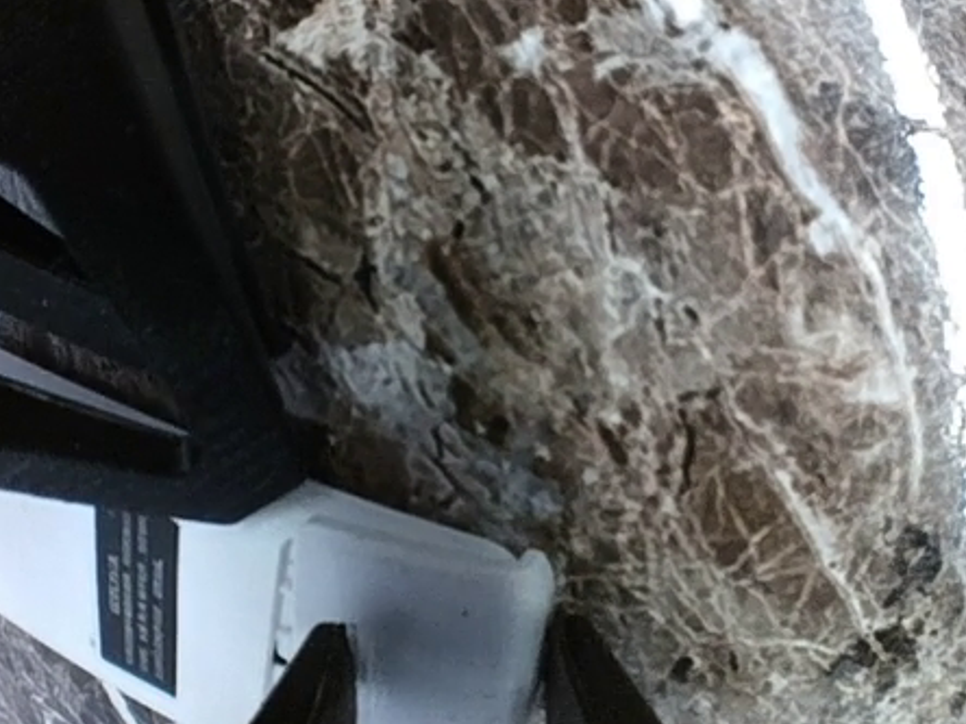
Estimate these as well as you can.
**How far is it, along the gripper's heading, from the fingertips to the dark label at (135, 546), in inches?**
0.6 in

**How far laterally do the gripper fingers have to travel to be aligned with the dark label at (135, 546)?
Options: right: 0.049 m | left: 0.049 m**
left: 0.049 m

